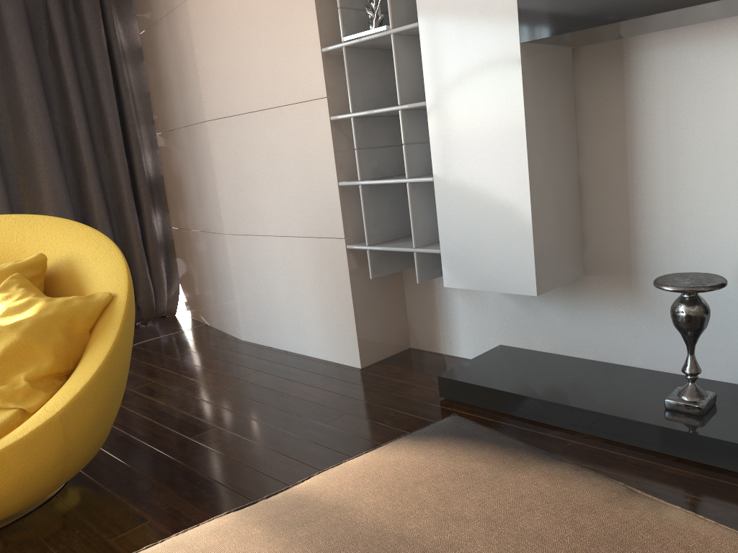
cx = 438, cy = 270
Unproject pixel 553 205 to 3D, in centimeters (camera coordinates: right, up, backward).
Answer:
(46, 26, -256)

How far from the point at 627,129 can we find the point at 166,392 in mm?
2585

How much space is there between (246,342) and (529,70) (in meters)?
2.60

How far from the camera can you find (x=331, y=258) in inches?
131

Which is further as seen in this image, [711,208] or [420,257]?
[420,257]

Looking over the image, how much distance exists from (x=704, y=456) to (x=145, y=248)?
13.3 ft

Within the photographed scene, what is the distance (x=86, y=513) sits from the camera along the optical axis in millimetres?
2171

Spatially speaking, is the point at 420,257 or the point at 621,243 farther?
the point at 420,257

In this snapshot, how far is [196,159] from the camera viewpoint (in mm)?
4113

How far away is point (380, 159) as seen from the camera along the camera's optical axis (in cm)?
314

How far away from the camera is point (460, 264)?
2742mm

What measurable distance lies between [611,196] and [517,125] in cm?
53

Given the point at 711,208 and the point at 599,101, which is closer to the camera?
the point at 711,208

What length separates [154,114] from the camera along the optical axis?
181 inches

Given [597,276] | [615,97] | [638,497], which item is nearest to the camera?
[638,497]

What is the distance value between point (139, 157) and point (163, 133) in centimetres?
24

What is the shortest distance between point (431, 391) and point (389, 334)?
2.06ft

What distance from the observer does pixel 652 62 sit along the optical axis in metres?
2.40

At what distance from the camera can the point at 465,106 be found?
8.36 ft

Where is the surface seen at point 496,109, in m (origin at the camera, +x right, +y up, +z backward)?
(0.22, 0.62, -2.46)

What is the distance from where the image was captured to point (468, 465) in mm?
1401

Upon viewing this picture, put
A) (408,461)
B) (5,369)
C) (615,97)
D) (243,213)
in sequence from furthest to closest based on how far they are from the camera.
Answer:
(243,213), (615,97), (5,369), (408,461)

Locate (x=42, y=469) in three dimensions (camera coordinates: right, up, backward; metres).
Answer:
(-1.22, -0.62, -1.95)
